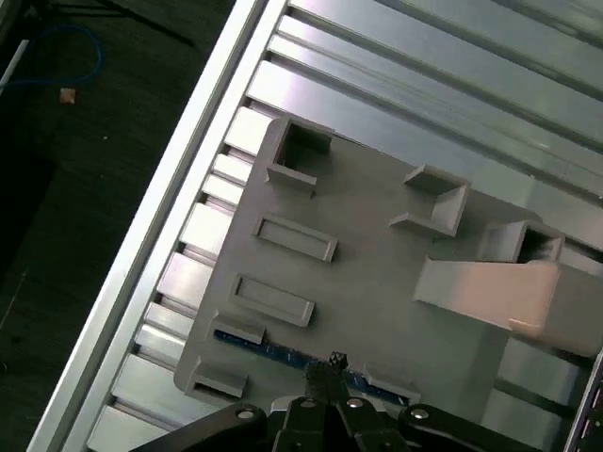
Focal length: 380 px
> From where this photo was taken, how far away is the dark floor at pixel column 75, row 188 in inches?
~41 in
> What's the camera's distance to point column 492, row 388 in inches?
~11 in
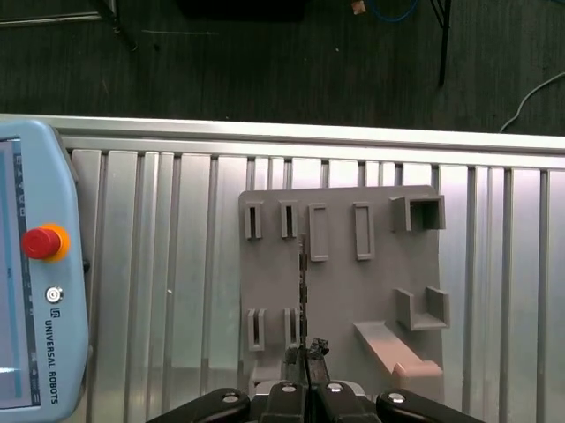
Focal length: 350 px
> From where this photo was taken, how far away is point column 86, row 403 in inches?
~14 in
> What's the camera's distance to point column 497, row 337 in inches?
~15 in
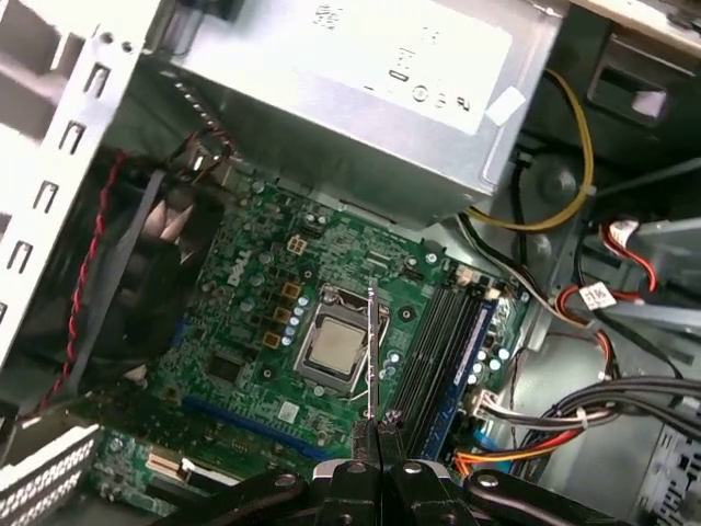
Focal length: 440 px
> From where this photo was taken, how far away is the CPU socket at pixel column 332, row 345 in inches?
~12 in
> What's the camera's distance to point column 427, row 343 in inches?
~12 in
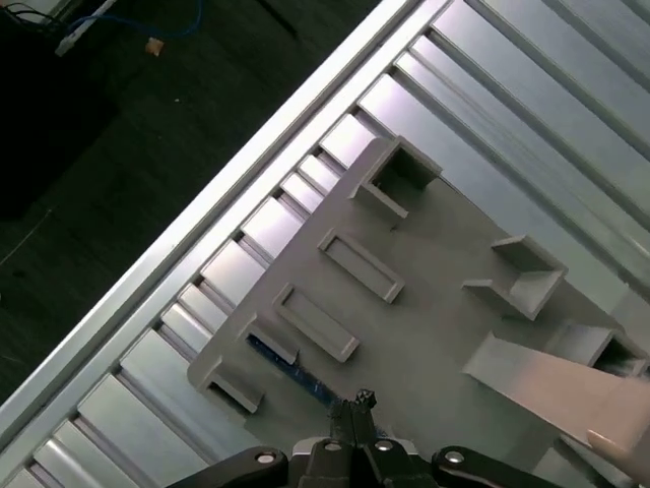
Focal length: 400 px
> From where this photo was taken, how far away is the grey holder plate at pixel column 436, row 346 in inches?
~10 in
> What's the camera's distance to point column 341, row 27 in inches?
~43 in
